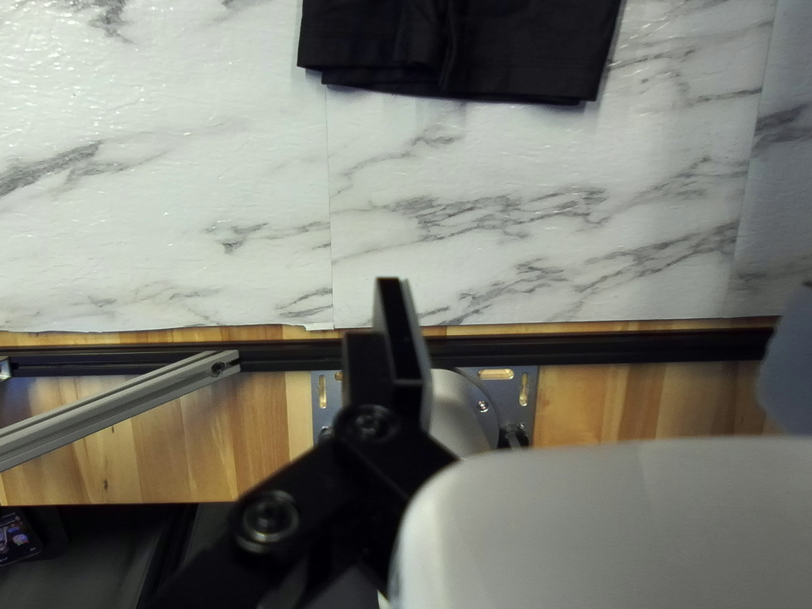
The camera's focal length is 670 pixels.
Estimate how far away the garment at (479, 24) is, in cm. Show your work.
Real size ≈ 20.8 cm
Edge pixels: (302, 24), (615, 24)
Size in pixels = 615 - 302 = 313 px
Depth = focal length × real size / size in pixels = 670 × 20.8 / 313 = 44.5 cm
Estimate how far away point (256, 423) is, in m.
0.578
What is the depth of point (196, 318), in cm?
54.0
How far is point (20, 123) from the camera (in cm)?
49.2
